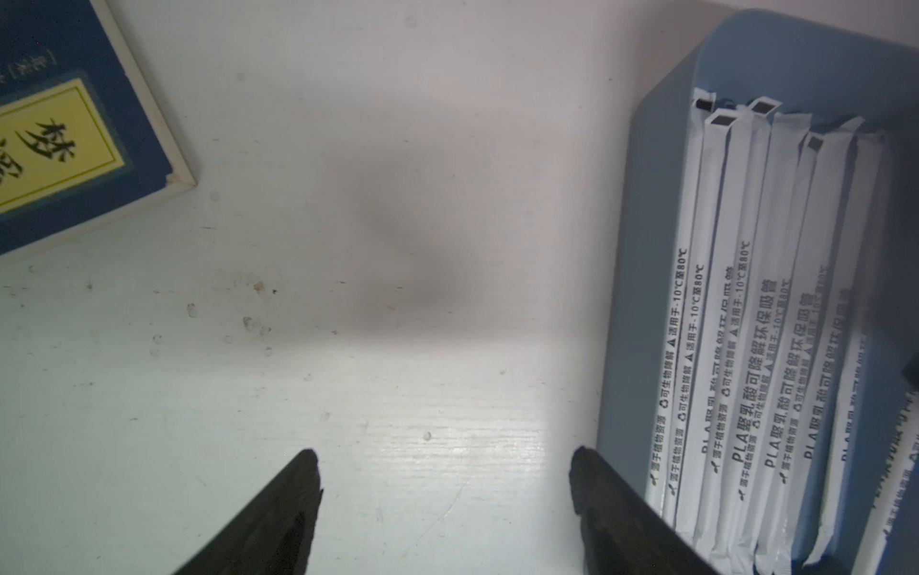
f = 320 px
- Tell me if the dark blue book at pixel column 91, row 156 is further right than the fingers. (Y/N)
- N
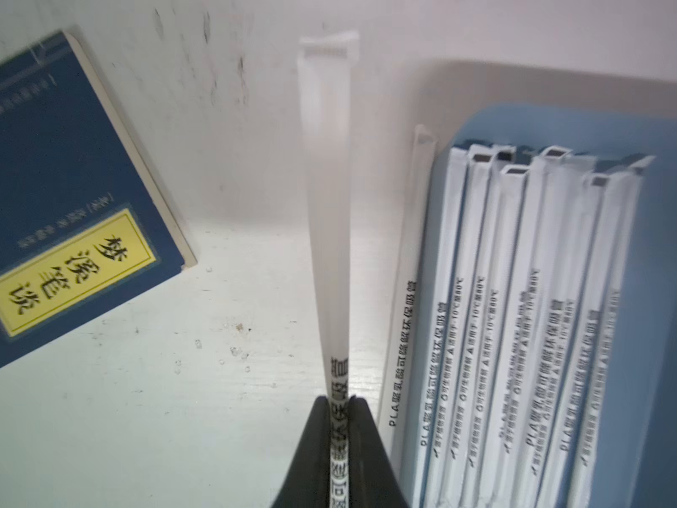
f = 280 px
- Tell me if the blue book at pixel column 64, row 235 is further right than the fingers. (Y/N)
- N
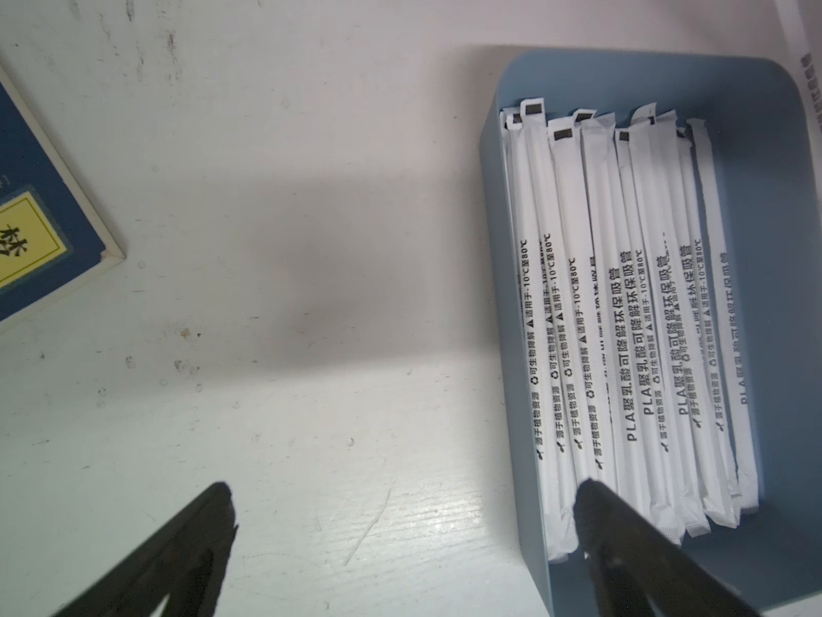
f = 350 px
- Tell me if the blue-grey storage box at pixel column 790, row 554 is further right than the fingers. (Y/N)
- Y
